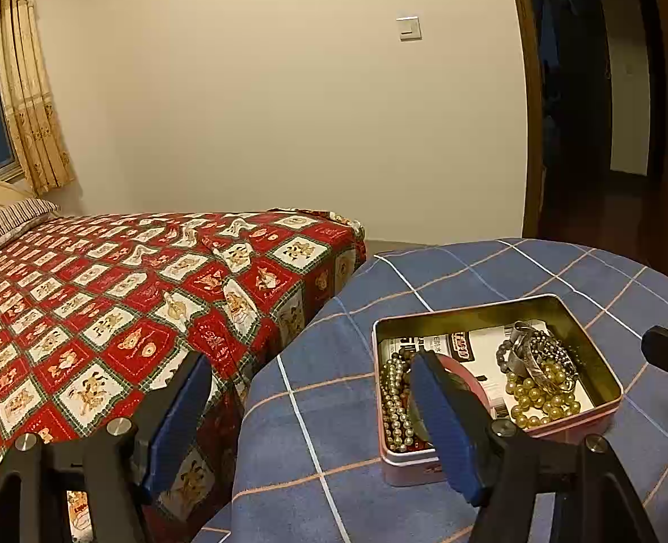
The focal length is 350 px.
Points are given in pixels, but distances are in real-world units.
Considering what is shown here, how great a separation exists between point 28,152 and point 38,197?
0.983 ft

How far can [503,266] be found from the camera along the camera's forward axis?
17.41 inches

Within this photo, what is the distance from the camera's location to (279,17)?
1228 mm

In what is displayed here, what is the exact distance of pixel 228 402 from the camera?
36.0 cm

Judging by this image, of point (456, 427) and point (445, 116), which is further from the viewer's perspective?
point (445, 116)

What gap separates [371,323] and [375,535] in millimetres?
231

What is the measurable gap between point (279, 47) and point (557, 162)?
97.38 inches

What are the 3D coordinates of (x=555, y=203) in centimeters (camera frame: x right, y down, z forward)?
(165.0, -48.8, 217.4)

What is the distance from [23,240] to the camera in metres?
1.09

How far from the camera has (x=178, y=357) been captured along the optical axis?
14.87 inches

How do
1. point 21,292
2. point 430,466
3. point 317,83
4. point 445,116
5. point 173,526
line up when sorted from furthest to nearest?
point 317,83
point 445,116
point 21,292
point 173,526
point 430,466

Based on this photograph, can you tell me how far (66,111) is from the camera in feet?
5.13

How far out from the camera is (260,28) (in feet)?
4.19

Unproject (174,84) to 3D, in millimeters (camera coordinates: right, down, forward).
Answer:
(-864, -1037, 1580)

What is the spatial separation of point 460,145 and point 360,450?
131.6 cm

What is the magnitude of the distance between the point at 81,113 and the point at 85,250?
5.501 feet

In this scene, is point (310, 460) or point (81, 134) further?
point (81, 134)

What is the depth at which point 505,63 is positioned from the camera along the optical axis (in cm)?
103.3

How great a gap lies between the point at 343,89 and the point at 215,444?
1.39 m

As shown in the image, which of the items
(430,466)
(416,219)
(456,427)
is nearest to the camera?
(456,427)

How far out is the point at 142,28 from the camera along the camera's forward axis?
1429 millimetres

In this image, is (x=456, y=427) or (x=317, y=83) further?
(x=317, y=83)

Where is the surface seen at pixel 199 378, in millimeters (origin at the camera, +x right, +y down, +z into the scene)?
(-41, 34, 100)
